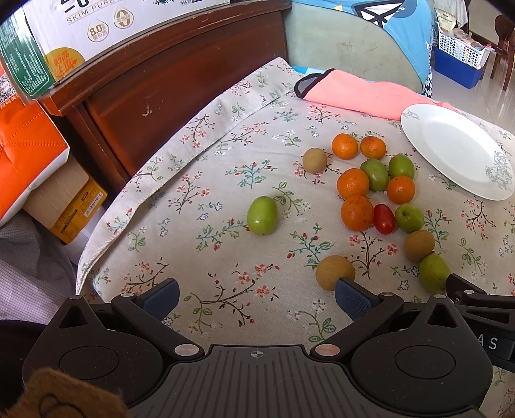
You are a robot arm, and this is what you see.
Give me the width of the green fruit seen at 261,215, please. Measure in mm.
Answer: 27 millimetres
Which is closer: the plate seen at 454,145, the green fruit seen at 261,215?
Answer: The green fruit
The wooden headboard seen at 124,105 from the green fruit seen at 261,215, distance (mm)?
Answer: 216 millimetres
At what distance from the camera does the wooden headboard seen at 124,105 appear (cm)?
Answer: 23.4 centimetres
